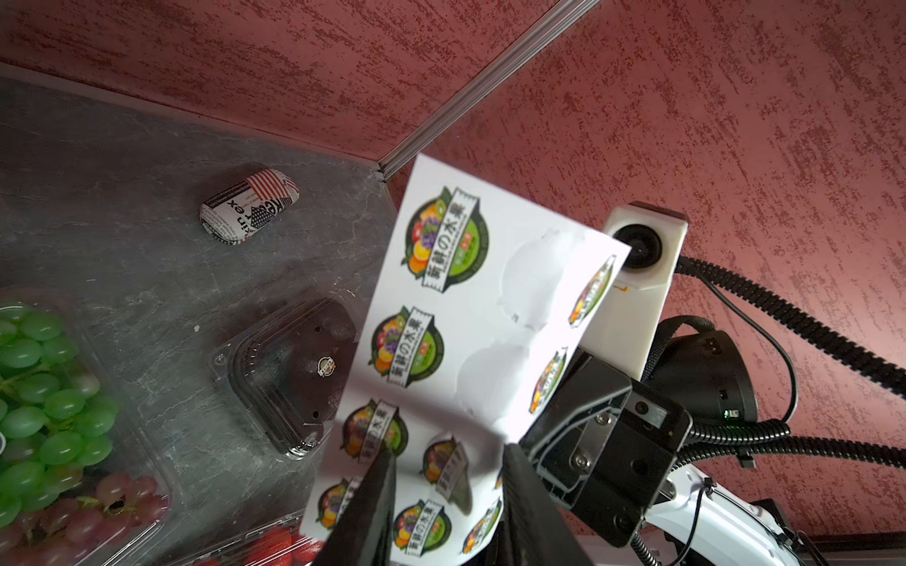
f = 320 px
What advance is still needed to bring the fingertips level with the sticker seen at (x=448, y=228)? ~0.011 m
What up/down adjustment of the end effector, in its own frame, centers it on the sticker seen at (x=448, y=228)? up by 0.064 m
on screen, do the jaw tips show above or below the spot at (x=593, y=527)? above
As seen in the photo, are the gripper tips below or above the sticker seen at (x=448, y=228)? below
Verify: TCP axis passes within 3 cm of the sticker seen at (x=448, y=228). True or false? false
